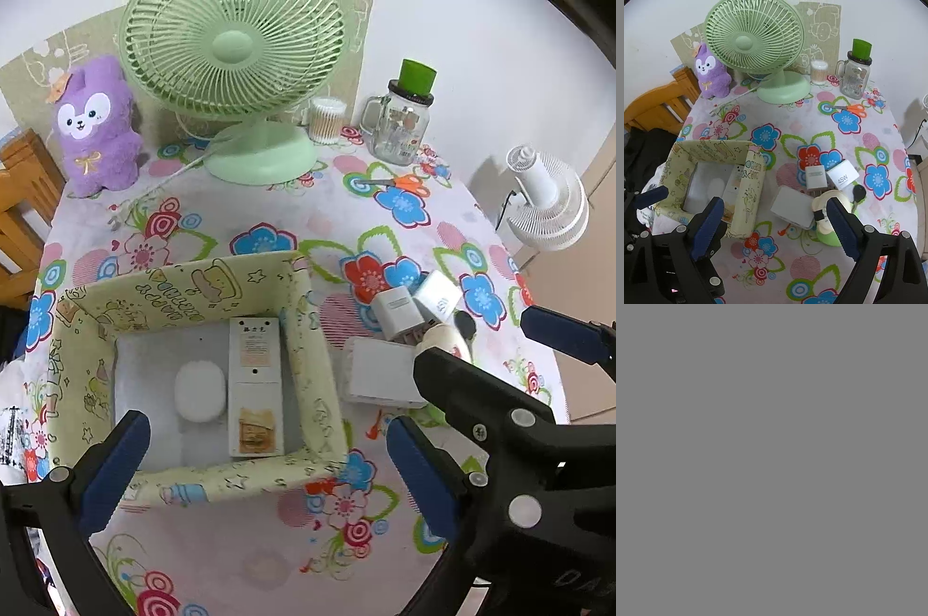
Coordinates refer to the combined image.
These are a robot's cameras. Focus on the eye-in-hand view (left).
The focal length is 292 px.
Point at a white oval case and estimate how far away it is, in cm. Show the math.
Position in the image: (201, 391)
Edges: (200, 359), (200, 423)
Size in the image = 423 - 359 = 64 px
Actual size: about 5.4 cm
Distance = focal length * actual size / size in the image = 292 * 5.4 / 64 = 24.6 cm
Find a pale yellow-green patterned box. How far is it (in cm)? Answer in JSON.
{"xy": [192, 284], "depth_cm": 21.2}
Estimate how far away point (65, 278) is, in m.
0.314
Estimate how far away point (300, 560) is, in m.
0.201
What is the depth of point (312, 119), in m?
0.379
